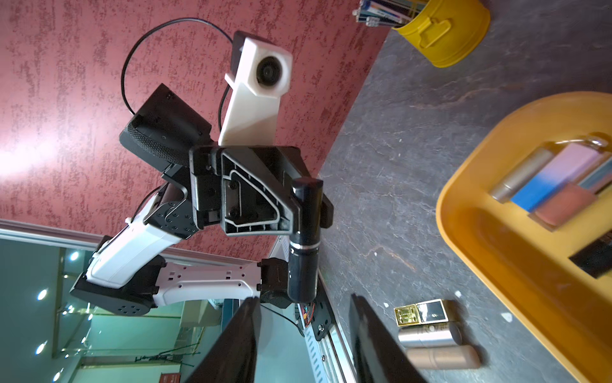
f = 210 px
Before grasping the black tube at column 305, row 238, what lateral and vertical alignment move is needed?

right: 0.1 centimetres, then up: 0.6 centimetres

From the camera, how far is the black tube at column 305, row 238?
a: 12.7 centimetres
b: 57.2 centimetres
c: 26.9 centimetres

a

